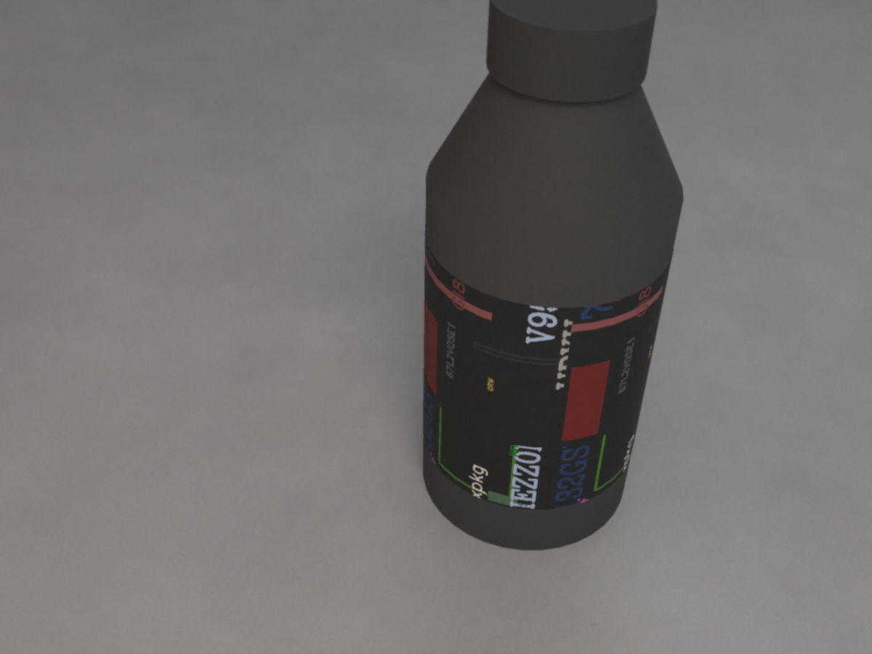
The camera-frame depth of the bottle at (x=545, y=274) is eighteen centimetres.
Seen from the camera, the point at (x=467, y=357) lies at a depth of twenty-one centimetres.
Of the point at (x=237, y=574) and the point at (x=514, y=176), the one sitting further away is the point at (x=237, y=574).
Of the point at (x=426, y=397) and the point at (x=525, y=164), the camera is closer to the point at (x=525, y=164).
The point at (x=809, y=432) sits twenty-seven centimetres from the camera.
